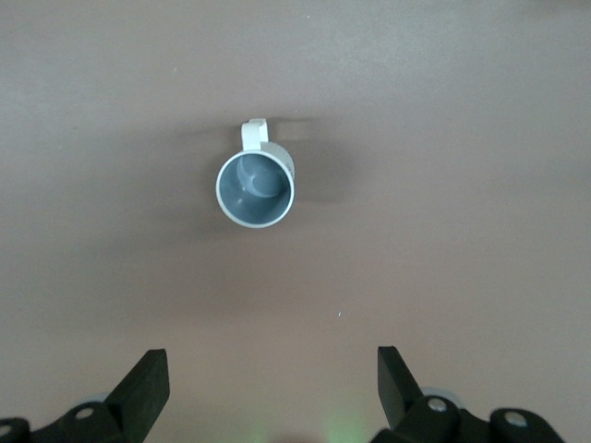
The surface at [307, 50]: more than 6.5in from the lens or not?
Yes
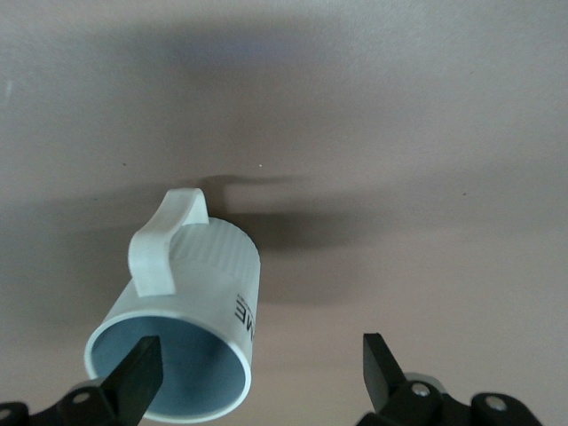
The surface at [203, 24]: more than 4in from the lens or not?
Yes
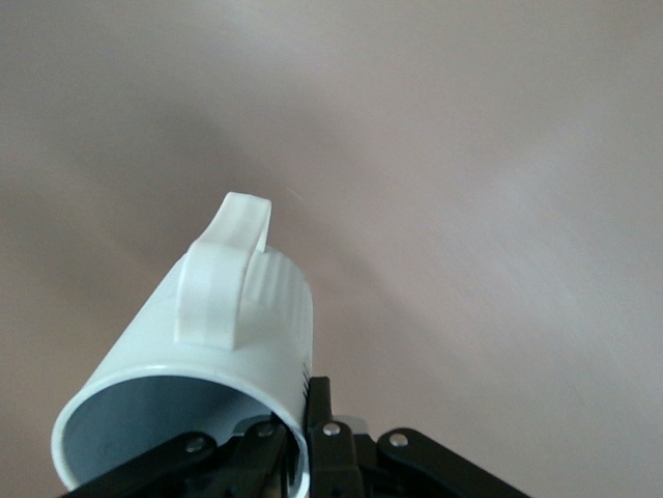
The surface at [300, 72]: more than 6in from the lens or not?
Yes
